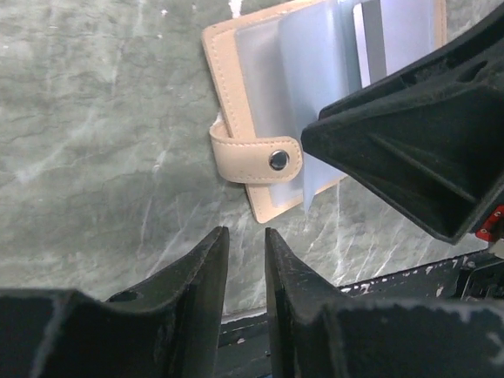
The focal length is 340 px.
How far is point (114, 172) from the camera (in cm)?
15.1
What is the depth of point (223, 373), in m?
0.223
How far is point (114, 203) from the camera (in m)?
0.155
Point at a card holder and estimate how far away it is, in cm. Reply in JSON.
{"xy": [284, 60], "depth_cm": 16.8}
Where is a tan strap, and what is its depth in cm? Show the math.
Position in the image: (241, 158)
Edges: (213, 147), (299, 169)
Span in the image = √((299 − 213)² + (169 − 147)²) = 89 px
Physical span ≈ 4.1 cm
Distance from the camera = focal length × physical span / span in the image = 340 × 4.1 / 89 = 15.7 cm
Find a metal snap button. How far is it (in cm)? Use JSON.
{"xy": [278, 162], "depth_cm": 15.3}
